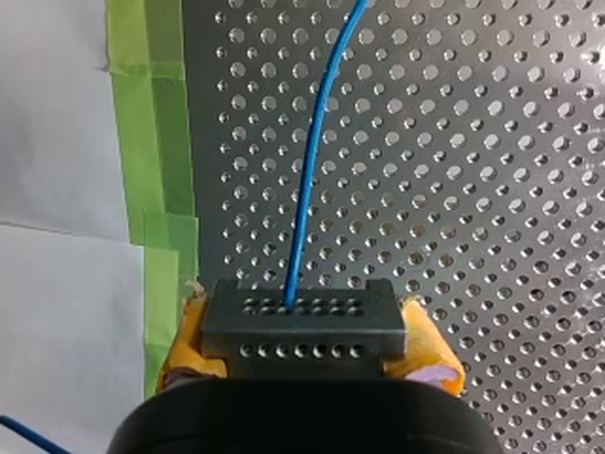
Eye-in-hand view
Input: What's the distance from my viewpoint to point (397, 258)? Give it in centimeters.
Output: Roughly 38.8 centimeters from the viewpoint.
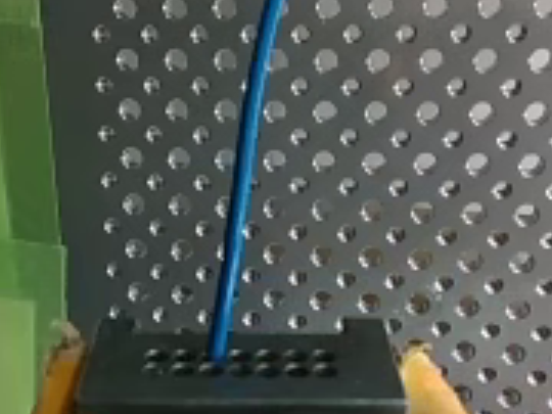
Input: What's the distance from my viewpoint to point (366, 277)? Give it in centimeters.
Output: Roughly 38.7 centimeters from the viewpoint.
